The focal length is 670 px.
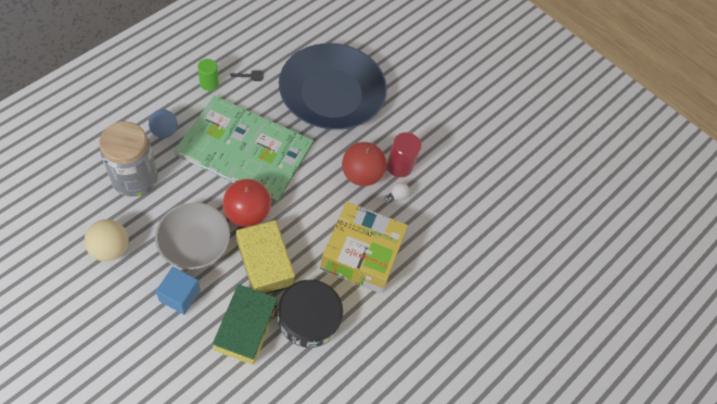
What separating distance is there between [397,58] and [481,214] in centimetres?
30.9

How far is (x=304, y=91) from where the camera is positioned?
1.071 metres

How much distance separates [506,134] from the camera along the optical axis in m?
1.085

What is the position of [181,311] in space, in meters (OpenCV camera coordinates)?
(-0.231, 0.142, 0.863)

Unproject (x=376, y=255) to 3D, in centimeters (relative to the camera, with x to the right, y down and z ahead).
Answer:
(2.4, 7.1, 90.0)

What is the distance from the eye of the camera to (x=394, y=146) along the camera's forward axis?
38.25 inches

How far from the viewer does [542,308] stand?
3.110ft

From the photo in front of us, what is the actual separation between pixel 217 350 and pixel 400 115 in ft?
1.539

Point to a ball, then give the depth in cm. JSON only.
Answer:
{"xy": [163, 123], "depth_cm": 96.8}

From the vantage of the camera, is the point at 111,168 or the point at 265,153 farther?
the point at 265,153

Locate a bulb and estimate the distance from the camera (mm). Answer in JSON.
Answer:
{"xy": [397, 192], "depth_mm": 982}

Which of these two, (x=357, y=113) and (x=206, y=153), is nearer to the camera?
(x=206, y=153)

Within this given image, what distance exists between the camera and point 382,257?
35.42 inches

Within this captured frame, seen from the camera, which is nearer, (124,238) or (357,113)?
(124,238)

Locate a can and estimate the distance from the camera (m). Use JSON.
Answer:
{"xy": [309, 313], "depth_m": 0.863}

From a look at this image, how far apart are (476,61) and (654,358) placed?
53.6 cm

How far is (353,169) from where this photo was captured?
37.88 inches

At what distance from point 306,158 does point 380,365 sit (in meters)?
0.330

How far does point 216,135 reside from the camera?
1003mm

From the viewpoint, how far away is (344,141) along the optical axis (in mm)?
1040

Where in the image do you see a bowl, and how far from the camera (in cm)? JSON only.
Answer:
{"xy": [192, 236], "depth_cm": 92.6}
